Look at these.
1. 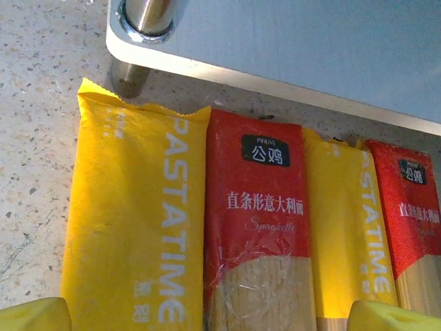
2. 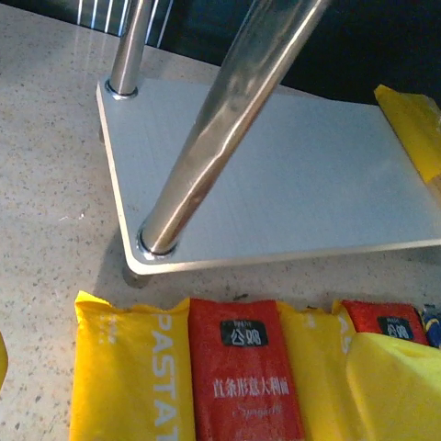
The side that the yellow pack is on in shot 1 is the left.
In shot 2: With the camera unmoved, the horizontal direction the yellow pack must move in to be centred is right.
